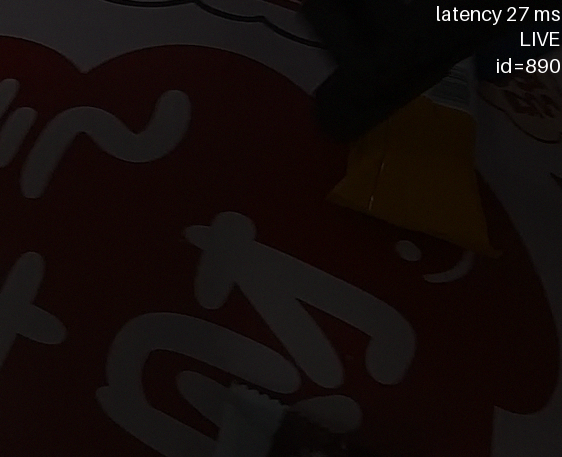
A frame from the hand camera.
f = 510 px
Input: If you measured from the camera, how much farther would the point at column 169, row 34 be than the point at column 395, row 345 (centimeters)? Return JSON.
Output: {"result_cm": 3.7}
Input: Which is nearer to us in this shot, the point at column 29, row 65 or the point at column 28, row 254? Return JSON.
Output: {"result": "point at column 28, row 254"}
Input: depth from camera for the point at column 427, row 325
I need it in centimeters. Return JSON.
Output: {"result_cm": 13.8}
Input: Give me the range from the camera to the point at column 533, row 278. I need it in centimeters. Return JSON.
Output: {"result_cm": 14.9}
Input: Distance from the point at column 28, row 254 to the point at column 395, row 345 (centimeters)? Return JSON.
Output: {"result_cm": 10.6}
